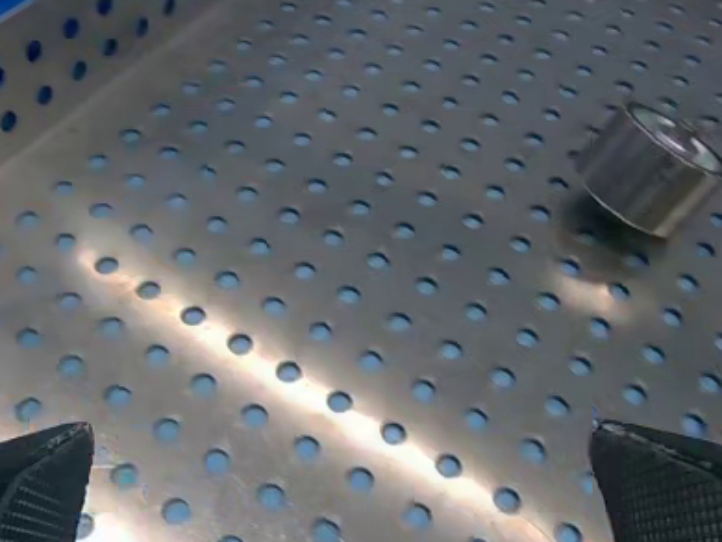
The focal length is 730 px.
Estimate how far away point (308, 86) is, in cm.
27.0
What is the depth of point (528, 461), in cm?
19.1
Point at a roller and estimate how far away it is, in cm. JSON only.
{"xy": [648, 167], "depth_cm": 21.2}
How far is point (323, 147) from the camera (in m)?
0.25
